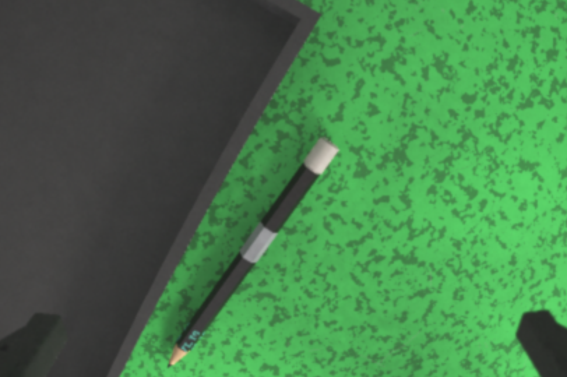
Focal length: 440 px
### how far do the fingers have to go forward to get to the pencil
The pencil: 10.9cm.

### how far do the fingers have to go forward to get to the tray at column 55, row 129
The tray: 12.2cm.

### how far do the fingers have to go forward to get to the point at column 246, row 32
The point at column 246, row 32: 12.8cm.

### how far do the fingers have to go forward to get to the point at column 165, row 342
The point at column 165, row 342: 10.9cm.

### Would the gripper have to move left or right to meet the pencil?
That's left.

